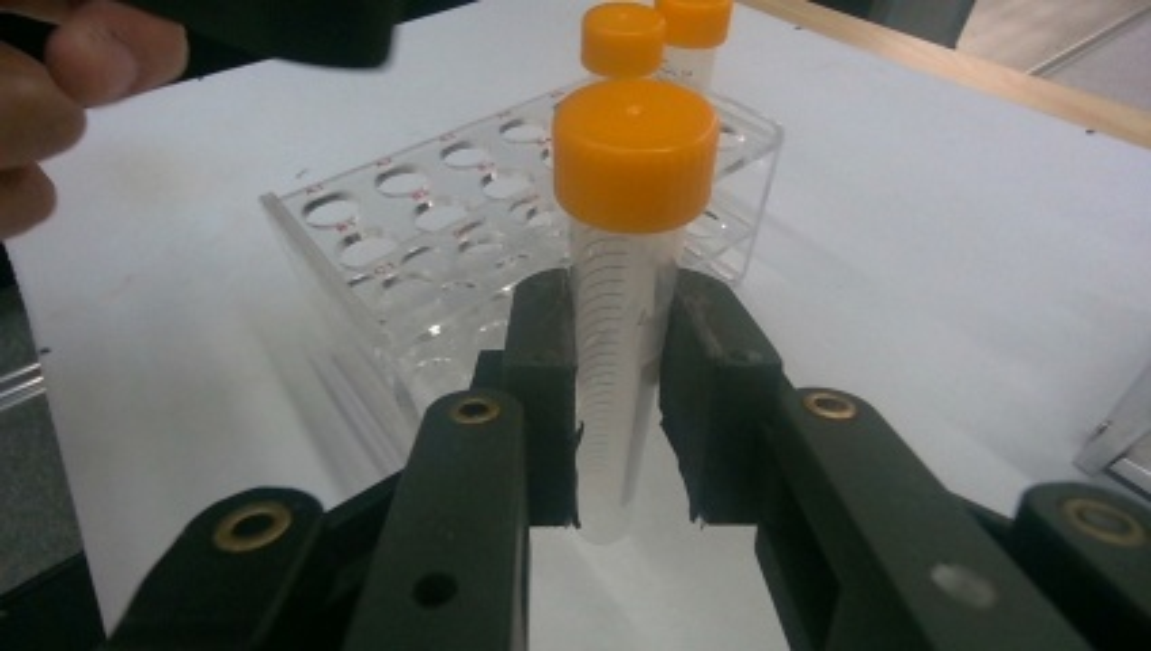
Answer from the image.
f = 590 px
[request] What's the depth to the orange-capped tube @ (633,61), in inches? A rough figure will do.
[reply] 6 in
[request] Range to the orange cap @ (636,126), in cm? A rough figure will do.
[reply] 6 cm
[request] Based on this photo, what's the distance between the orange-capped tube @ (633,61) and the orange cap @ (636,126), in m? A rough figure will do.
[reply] 0.09 m
